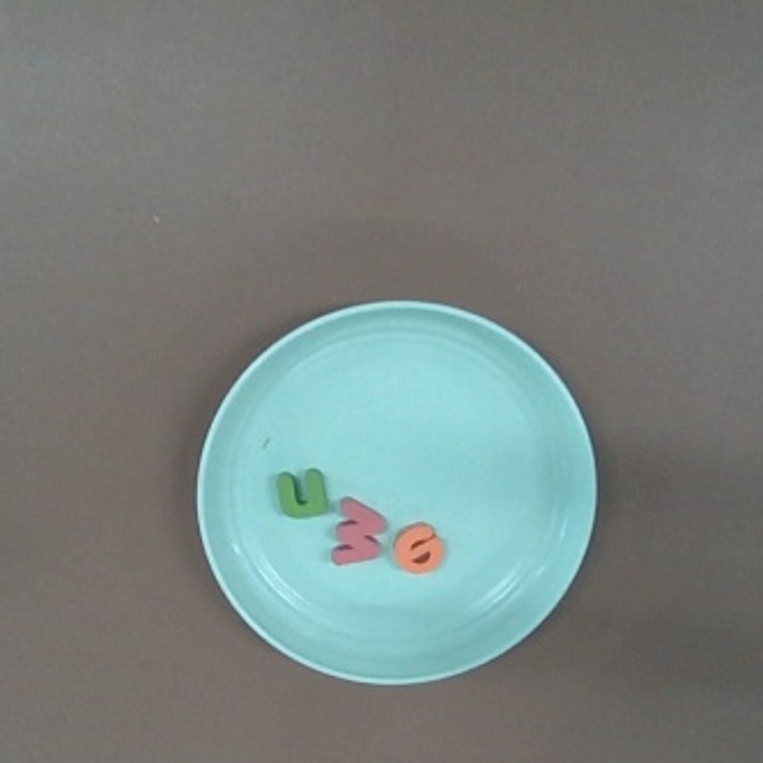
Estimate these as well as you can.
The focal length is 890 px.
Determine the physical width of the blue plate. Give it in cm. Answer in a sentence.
Width-wise, the blue plate comes in at 19.7 cm.
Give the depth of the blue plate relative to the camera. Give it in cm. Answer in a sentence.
In this image, the depth of the blue plate is roughly 45.1 cm.
